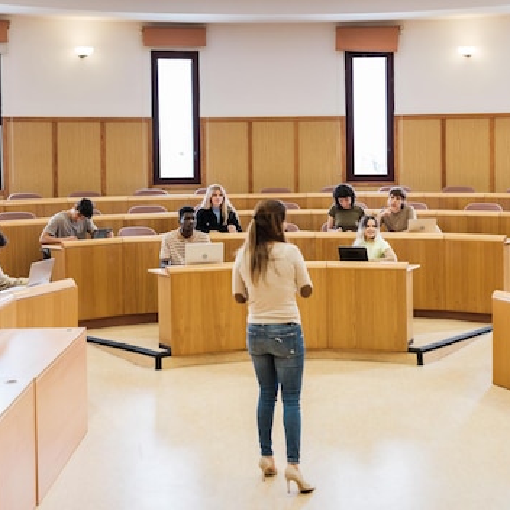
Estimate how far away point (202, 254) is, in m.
7.824
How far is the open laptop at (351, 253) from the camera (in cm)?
790.8
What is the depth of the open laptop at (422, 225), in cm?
961.7
